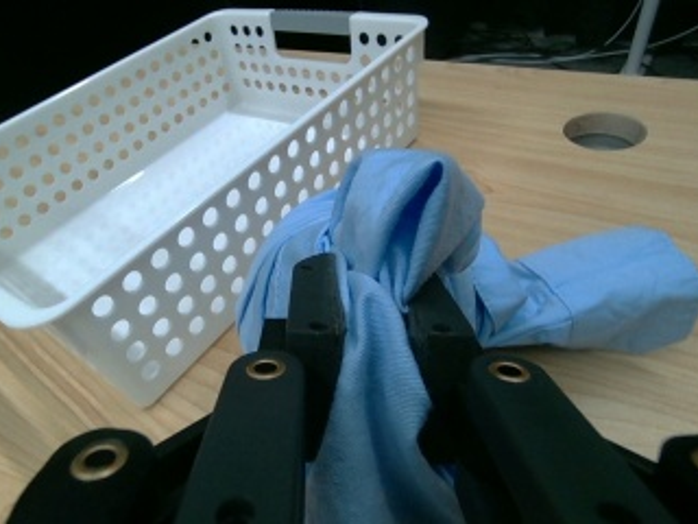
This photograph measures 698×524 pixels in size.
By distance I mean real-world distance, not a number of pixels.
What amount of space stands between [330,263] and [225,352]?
6.33 inches

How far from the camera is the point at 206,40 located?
40.4cm

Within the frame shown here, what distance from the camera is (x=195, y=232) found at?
8.04 inches

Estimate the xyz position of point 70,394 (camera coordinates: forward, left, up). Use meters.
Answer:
(0.235, 0.144, -0.068)

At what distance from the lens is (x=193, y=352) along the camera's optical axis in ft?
0.76

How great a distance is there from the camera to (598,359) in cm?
21.4

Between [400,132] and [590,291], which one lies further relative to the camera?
[400,132]

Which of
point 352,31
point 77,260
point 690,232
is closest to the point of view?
point 690,232

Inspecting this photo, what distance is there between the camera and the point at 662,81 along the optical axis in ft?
1.22

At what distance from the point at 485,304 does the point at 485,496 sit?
9.8cm

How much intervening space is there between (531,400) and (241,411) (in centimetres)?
3.8

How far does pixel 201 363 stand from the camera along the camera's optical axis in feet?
0.78

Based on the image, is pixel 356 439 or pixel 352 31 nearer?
pixel 356 439

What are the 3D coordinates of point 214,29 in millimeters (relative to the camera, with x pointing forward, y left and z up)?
(401, 116, 201)

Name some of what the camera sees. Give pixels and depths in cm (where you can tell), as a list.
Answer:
- blue cloth (465, 252)
- white basket (20, 304): 16.6 cm

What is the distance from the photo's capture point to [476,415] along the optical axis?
6.7cm

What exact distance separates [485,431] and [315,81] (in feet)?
1.19

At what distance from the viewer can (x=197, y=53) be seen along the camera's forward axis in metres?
0.40
